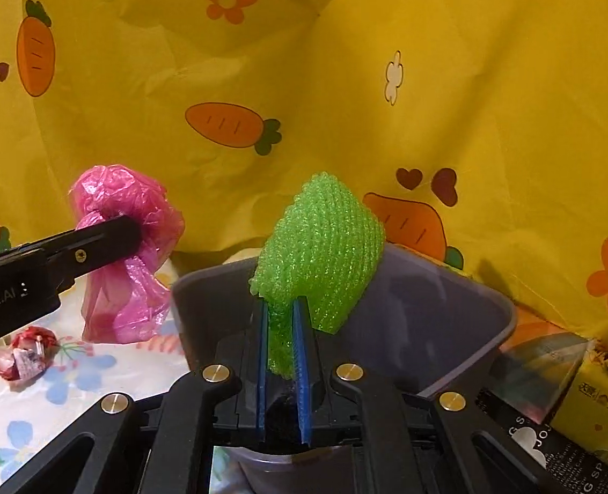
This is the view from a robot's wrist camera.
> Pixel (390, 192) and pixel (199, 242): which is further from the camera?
Pixel (199, 242)
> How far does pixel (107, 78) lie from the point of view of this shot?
Roughly 424 mm
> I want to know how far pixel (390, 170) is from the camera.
Roughly 417 mm
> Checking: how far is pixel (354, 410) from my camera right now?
Roughly 71 mm
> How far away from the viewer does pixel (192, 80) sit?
Roughly 480 mm
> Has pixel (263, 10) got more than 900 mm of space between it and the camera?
No
